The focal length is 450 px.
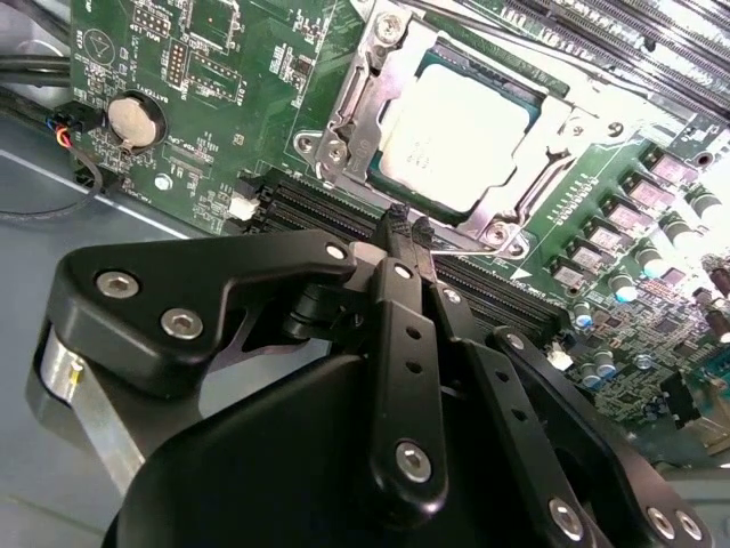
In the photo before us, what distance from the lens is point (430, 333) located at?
0.312ft

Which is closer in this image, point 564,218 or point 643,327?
point 564,218

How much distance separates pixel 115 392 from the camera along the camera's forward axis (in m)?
0.067

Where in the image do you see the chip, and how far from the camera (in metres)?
(456, 137), 0.155 metres

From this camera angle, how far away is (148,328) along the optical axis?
2.67 inches

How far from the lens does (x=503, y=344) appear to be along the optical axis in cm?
11.4

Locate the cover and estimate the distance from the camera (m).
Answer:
[363, 120], 0.158 m

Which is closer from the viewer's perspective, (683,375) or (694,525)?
(694,525)

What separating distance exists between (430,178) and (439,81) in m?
0.034

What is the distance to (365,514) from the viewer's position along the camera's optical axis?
6.0 cm

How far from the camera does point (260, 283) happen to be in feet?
0.302

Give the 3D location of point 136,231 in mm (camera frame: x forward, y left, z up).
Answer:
(197, 99, 18)

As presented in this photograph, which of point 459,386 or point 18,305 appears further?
point 18,305

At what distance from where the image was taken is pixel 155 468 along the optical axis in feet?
0.178

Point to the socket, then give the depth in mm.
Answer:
[387, 177], 170 mm

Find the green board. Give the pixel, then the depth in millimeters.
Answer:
(207, 67), 165 millimeters

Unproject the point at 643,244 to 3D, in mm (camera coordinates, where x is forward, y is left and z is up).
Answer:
(172, -108, 10)

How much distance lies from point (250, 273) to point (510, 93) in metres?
0.107

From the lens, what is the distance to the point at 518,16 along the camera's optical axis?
0.136 metres

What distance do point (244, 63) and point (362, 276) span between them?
97 mm

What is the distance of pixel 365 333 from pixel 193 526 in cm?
5.8
